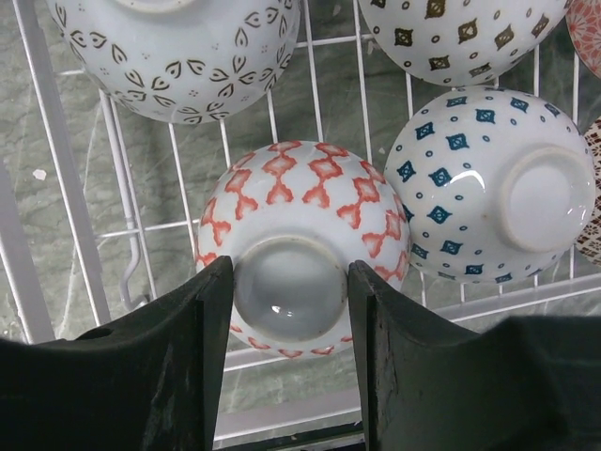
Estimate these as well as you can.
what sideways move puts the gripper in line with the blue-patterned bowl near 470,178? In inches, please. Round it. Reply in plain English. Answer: The side offset from the fingertips to the blue-patterned bowl near 470,178 works out to 3 in to the right.
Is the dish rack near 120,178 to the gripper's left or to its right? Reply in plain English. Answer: For alignment with the dish rack near 120,178, the direction of travel is left.
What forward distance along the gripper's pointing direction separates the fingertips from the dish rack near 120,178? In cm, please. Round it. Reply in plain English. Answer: Looking down the gripper's axis, the fingertips are behind the dish rack near 120,178 by 7 cm.
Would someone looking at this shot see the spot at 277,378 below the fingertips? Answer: Yep.
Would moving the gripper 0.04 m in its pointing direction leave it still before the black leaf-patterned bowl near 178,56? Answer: Yep
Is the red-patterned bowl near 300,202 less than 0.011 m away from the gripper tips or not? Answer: Nope
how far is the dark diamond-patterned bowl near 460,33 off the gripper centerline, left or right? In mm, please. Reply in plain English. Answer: The arm's lateral step to align the jaws with the dark diamond-patterned bowl near 460,33 is 73 mm to the right.
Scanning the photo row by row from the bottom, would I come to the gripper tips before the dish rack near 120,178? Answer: Yep.
